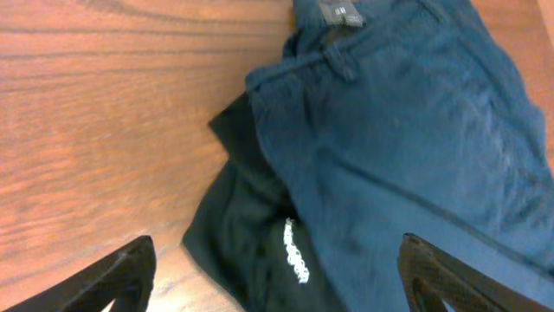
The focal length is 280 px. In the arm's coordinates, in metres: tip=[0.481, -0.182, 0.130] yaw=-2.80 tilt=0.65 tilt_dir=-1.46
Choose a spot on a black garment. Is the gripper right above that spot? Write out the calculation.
Black garment: at (242, 234)
Spot straight below the gripper: (247, 232)
Error right in the image ~ -0.004 m
Error up in the image ~ -0.002 m
Image right, in the arm's axes = (cos(yaw), sin(yaw)) = (cos(-2.80), sin(-2.80)) = (-0.942, -0.335)
Image up, in the arm's axes = (-sin(yaw), cos(yaw)) = (0.335, -0.942)
Move = error right * image right + error up * image up = -0.004 * (-0.942, -0.335) + (-0.002) * (0.335, -0.942) = (0.003, 0.003) m
Goal = tip + move = (0.481, -0.182) + (0.003, 0.003) = (0.484, -0.179) m
Length of the move = sqrt(0.003**2 + 0.003**2) = 0.004 m
Lined up (within 0.02 m)? 0.004 < 0.02, so yes
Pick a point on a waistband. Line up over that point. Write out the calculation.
Waistband: at (302, 64)
Spot straight below the gripper: (247, 232)
Error right in the image ~ 0.036 m
Error up in the image ~ 0.124 m
Image right, in the arm's axes = (cos(yaw), sin(yaw)) = (cos(-2.80), sin(-2.80)) = (-0.942, -0.335)
Image up, in the arm's axes = (-sin(yaw), cos(yaw)) = (0.335, -0.942)
Move = error right * image right + error up * image up = 0.036 * (-0.942, -0.335) + 0.124 * (0.335, -0.942) = (0.008, -0.129) m
Goal = tip + move = (0.481, -0.182) + (0.008, -0.129) = (0.489, -0.311) m
Length of the move = sqrt(0.008**2 + (-0.129)**2) = 0.129 m
Lined up before the move (within 0.02 m)? 0.129 >= 0.02, so no
